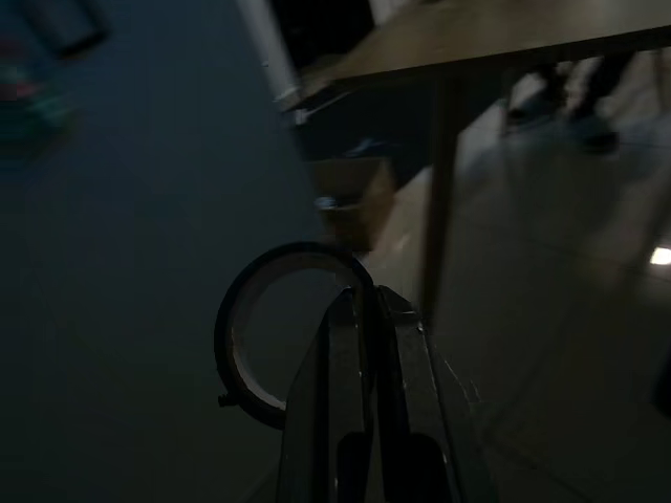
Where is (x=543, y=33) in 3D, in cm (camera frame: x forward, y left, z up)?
(42.9, -20.3, 22.1)

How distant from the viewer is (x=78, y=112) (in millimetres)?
426

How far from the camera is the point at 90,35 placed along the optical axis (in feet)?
1.34

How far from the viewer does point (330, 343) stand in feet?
0.27

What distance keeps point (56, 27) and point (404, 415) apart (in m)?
0.48

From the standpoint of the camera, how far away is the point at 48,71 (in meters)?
0.40

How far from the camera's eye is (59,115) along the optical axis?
1.352 feet

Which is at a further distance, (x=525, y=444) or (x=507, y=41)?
(x=525, y=444)

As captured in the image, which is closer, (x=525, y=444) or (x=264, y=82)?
(x=264, y=82)

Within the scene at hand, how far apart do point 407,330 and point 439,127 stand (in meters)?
0.61

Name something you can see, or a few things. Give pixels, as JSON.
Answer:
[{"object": "key ring", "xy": [274, 329]}]

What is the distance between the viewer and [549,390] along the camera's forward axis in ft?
2.84

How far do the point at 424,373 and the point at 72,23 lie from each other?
47.9cm

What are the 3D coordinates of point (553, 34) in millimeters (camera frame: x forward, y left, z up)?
(422, -208, 216)

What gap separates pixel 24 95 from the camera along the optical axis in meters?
0.37

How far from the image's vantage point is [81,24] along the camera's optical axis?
40.2 centimetres

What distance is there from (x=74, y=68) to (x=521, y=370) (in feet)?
2.99
